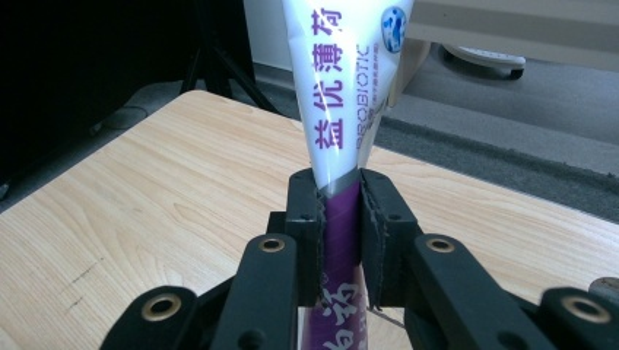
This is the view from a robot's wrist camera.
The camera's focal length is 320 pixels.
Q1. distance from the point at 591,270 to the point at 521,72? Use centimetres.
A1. 168.1

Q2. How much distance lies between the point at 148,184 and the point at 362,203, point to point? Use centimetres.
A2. 33.4

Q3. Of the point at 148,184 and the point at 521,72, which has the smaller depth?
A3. point at 148,184

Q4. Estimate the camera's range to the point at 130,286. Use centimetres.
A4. 27.3

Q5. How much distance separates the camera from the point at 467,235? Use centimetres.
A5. 28.9

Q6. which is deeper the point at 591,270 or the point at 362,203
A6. point at 591,270

